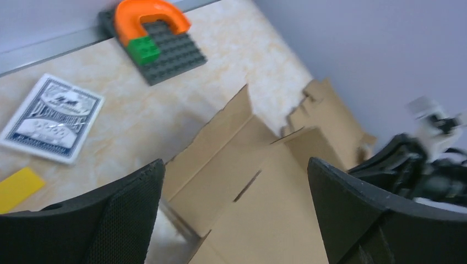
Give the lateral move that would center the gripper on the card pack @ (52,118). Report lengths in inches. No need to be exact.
Left: 8 inches.
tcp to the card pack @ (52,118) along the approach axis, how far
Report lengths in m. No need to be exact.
0.09 meters.
